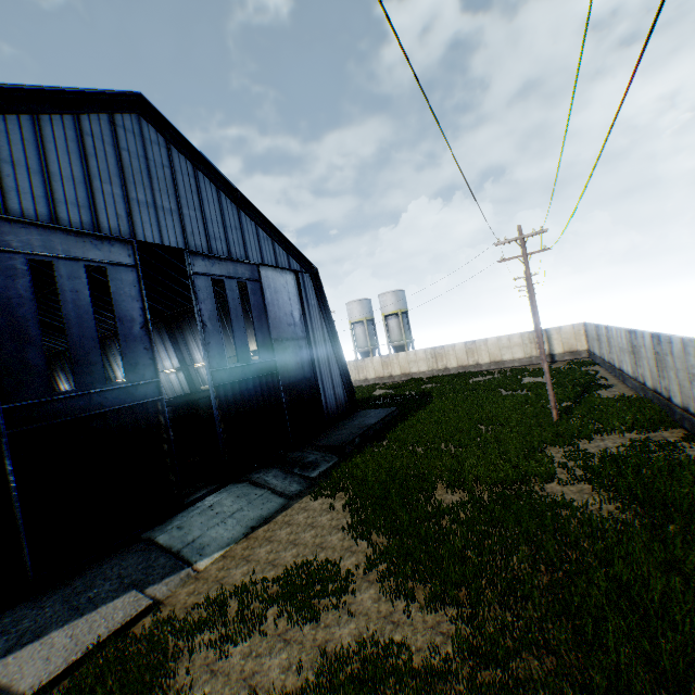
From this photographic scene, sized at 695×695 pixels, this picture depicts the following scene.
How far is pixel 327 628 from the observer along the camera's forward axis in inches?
283

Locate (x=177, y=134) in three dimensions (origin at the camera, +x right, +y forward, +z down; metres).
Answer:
(-7.82, 15.99, -9.82)

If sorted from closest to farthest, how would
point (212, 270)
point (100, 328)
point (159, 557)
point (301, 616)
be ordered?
point (301, 616) < point (159, 557) < point (212, 270) < point (100, 328)

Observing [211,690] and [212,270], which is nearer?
[211,690]

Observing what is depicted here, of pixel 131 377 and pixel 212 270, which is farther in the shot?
pixel 212 270

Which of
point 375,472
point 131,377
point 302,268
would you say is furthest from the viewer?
point 302,268

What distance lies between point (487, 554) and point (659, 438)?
10.2 m

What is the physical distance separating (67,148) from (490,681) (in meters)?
18.2

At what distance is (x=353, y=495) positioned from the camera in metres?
12.7

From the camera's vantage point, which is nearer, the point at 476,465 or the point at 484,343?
the point at 476,465

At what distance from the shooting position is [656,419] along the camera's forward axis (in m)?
15.0

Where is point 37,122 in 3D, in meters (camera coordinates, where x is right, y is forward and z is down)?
(-10.15, 11.38, -7.38)

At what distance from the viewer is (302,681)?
6105 millimetres

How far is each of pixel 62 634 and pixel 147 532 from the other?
3.95 metres

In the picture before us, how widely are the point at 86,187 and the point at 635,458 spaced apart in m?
20.9

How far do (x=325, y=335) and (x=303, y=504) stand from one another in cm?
1344

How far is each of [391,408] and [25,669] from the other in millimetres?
20750

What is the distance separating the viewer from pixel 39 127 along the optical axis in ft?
37.4

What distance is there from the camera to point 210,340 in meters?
15.8

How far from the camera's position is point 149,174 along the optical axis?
48.1 ft

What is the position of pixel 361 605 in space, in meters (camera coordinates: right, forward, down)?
(0.30, 7.64, 5.67)

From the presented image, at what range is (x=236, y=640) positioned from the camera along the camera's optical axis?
23.4 ft

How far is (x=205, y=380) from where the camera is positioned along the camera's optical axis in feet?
109
